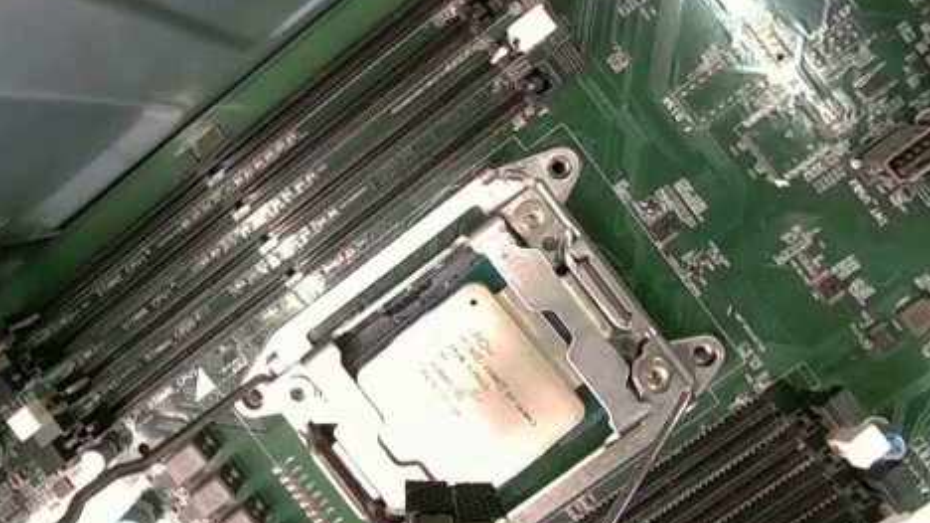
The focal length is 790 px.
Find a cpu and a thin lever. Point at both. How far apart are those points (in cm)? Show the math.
Cpu: at (469, 378), depth ≈ 18.3 cm
Thin lever: at (636, 480), depth ≈ 17.3 cm
Difference in the image plane ≈ 4.1 cm
Depth difference = 18.3 − 17.3 = 1.0 cm
Straight-line distance = √(difference in the image plane² + depth difference²) = √(4.1² + 1.0²) = 4.2 cm
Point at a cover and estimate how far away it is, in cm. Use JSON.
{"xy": [561, 265], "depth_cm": 18.2}
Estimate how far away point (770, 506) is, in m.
0.183
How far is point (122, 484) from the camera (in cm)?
20.1
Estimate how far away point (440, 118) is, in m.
0.185
